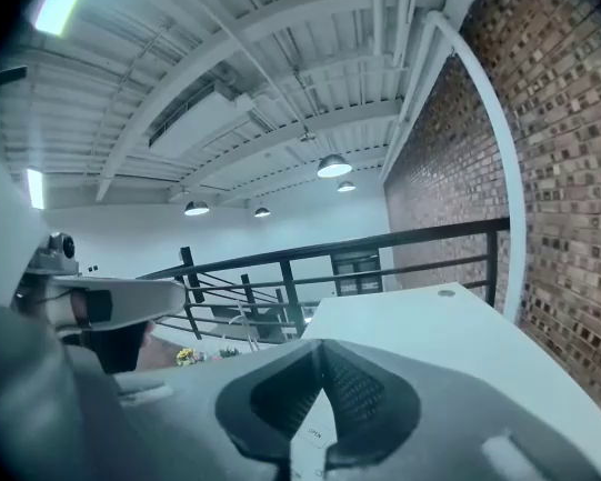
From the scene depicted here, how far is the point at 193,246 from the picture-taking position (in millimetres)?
4746

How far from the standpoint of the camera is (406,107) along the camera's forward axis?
5.592 ft

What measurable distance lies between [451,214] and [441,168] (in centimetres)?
57.2

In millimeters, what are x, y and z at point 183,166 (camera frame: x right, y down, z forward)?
(-2563, -1629, 3259)

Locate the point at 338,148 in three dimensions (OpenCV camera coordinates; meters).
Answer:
(0.926, -2.429, 4.065)

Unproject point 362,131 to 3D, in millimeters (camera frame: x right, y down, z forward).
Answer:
(1306, -2460, 3264)

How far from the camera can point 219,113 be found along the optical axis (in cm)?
173.3

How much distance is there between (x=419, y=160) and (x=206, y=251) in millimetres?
5871

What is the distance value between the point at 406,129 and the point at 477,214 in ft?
6.893

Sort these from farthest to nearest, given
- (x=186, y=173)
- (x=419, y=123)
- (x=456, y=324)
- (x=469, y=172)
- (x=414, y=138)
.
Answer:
(x=186, y=173) > (x=414, y=138) > (x=419, y=123) > (x=469, y=172) > (x=456, y=324)

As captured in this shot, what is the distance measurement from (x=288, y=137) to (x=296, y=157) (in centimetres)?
148.3

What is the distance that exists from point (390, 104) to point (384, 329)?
3.303 metres

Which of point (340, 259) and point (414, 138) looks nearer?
point (414, 138)

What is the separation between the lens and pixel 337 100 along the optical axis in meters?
2.230

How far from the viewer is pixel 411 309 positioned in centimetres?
45.0

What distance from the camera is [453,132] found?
107.7cm

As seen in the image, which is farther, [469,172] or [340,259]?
[340,259]

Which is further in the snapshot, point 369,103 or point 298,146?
point 298,146

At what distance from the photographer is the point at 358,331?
1.398ft

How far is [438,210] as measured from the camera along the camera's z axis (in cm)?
178.2

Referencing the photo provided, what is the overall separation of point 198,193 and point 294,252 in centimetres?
539.9

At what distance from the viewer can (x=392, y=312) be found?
46.8 centimetres

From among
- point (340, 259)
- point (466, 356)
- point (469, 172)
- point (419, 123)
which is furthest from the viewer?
point (340, 259)
